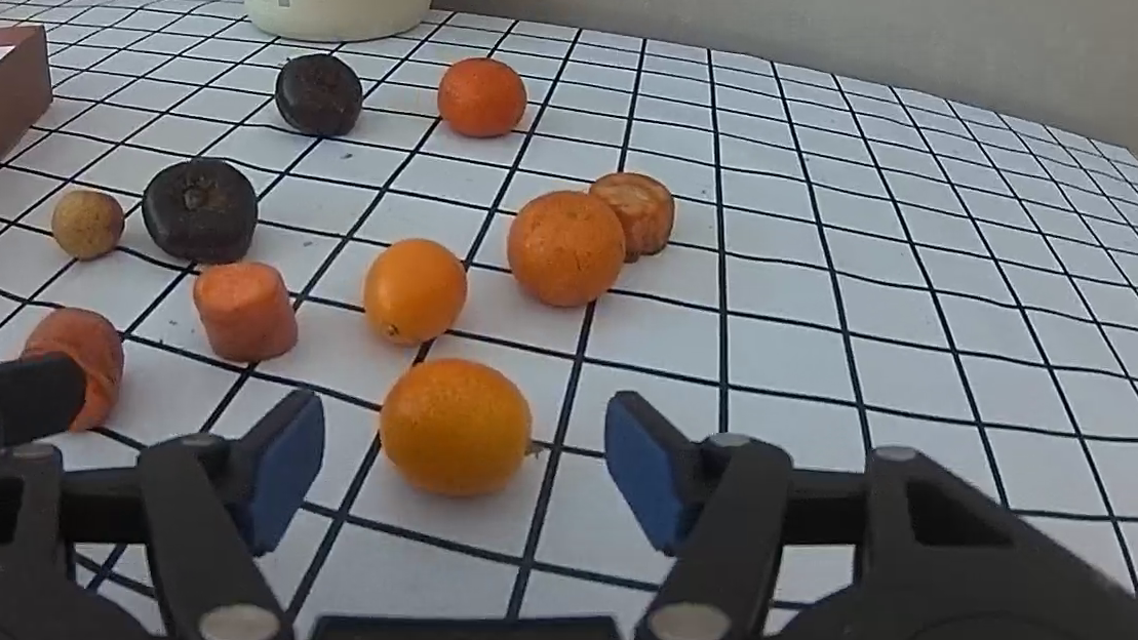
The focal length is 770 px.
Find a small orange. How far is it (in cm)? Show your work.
Location: (454, 426)
Endpoints: (378, 428), (532, 428)
Apparent size = 532 - 378 = 154 px
True size ≈ 3.8 cm
Distance = focal length · true size / apparent size = 770 · 3.8 / 154 = 19.0 cm
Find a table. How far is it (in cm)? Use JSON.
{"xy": [898, 249], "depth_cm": 30.4}
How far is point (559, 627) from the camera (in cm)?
5.7
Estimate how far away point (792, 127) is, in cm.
41.0
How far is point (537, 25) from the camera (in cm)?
54.1
